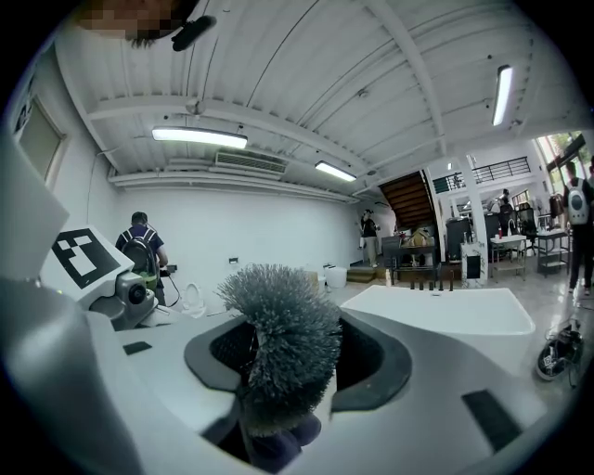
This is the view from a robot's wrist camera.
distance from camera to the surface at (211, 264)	2.25 metres
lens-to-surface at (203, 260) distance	2.19 metres
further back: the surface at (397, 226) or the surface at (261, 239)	The surface at (397, 226)
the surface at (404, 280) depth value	2.77 metres
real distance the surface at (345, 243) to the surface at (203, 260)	3.81 metres
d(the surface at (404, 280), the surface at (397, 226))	2.29 metres
